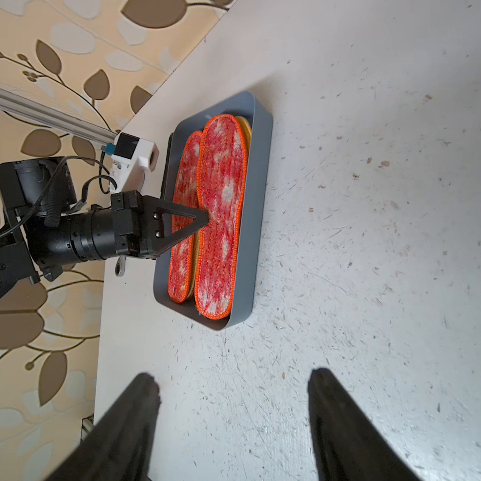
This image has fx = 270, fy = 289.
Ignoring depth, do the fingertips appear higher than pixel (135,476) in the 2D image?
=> Yes.
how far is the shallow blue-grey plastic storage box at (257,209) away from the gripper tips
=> Around 9.4 in.
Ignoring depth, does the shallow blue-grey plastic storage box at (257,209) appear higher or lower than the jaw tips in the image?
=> Higher.
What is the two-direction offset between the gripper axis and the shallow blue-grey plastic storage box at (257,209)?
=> Right 1.3 in, then down 1.1 in.
